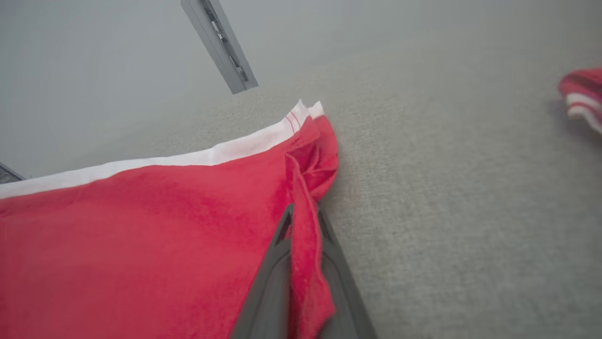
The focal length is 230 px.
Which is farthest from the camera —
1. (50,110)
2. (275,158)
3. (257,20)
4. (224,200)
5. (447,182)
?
(50,110)

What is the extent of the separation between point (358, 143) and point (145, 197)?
0.151m

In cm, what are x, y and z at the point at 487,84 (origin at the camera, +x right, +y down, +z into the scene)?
(11.5, -6.4, 13.8)

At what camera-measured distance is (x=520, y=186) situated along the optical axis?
90 mm

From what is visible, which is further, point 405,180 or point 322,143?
point 322,143

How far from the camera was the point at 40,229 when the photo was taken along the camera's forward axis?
161 millimetres

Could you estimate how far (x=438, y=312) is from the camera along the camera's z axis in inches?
2.91

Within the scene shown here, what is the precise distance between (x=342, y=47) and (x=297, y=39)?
10.2 centimetres

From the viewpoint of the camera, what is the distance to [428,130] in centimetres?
12.7

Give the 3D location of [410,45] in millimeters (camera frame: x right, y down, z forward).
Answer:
(106, -138, 221)

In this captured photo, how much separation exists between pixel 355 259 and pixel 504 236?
0.177ft

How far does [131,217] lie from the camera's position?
0.154 meters

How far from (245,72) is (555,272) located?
641 millimetres

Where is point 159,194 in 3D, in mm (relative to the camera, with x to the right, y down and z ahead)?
(-98, 5, 161)

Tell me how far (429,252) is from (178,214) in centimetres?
13.7

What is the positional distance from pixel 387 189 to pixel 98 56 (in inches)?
29.81

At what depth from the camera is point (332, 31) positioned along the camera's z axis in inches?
19.81

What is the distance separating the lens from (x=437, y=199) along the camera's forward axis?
0.321 ft

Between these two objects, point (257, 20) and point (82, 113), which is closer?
point (257, 20)

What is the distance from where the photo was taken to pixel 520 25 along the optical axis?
0.603 ft

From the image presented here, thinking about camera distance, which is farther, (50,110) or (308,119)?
(50,110)

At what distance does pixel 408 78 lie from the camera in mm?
172

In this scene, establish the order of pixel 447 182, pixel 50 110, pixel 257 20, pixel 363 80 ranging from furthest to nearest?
pixel 50 110 > pixel 257 20 > pixel 363 80 > pixel 447 182
